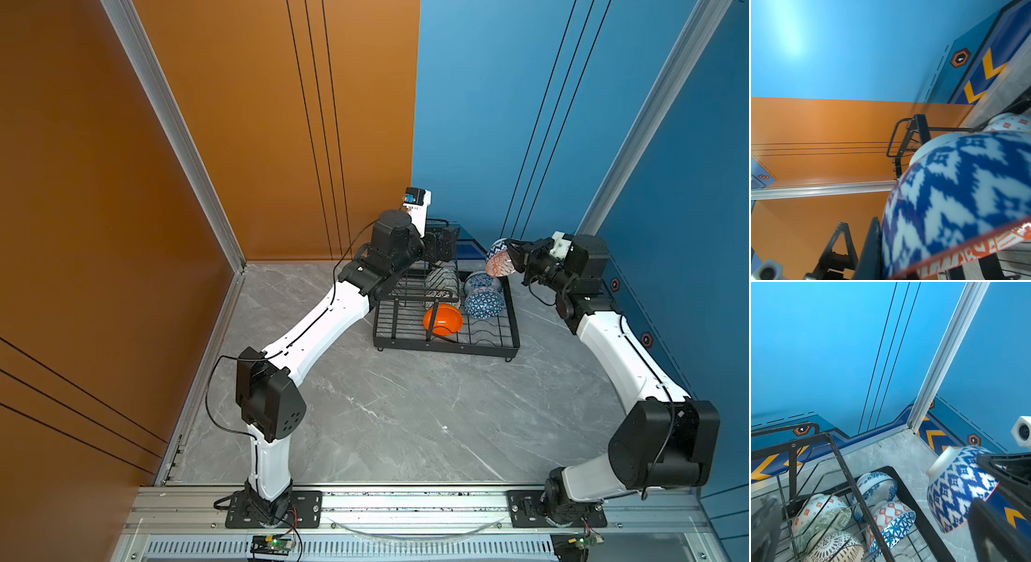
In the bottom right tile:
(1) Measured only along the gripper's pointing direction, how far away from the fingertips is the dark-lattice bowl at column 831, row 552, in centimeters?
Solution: 11.5 cm.
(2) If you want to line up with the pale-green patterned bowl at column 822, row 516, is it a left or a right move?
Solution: Left.
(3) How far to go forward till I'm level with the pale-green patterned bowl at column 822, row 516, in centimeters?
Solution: 15.8 cm.
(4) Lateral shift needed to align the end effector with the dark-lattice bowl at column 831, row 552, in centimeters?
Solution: Left: 7.1 cm.
